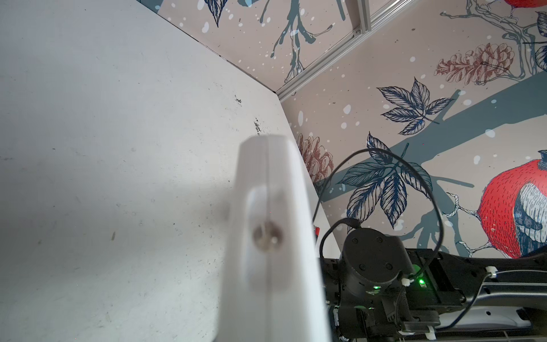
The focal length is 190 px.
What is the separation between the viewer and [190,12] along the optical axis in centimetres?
48.1

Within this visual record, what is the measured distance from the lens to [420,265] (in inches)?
10.07

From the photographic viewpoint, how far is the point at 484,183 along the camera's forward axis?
0.569 metres

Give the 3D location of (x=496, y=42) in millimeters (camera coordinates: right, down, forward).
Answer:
(652, -336, 557)

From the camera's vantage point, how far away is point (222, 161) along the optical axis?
15.69 inches

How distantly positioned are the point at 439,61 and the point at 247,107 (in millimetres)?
640

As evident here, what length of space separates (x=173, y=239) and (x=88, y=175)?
116mm

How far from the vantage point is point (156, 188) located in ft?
0.869

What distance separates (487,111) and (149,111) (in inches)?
34.21

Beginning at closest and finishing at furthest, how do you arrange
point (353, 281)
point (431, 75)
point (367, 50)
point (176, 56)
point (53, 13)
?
1. point (353, 281)
2. point (53, 13)
3. point (176, 56)
4. point (431, 75)
5. point (367, 50)

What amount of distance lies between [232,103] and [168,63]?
173mm

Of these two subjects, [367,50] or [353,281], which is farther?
[367,50]

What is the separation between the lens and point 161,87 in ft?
1.136

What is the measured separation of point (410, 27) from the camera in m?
0.672

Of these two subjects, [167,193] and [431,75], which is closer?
[167,193]

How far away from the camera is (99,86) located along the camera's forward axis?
0.259 meters

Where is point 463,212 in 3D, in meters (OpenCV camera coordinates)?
(0.591, 0.133, 0.594)
